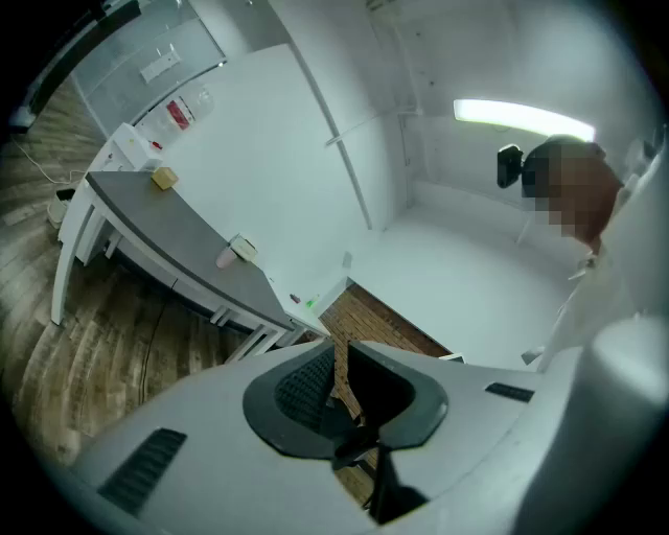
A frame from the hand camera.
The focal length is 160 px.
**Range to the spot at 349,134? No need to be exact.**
Maybe 123 cm.

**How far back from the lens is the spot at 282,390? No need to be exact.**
About 6 cm from the camera.

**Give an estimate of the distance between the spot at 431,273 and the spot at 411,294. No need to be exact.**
35 cm

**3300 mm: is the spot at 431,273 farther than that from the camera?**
no

